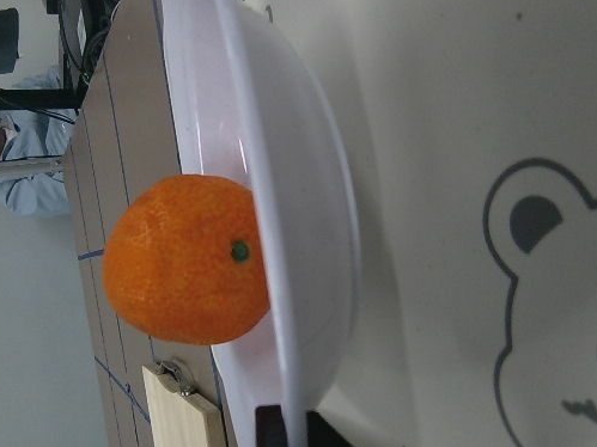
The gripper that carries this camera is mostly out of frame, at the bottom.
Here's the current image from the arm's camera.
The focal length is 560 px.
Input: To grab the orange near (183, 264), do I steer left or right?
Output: Left
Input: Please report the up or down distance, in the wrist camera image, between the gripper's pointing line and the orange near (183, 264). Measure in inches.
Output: Up: 2.1 inches
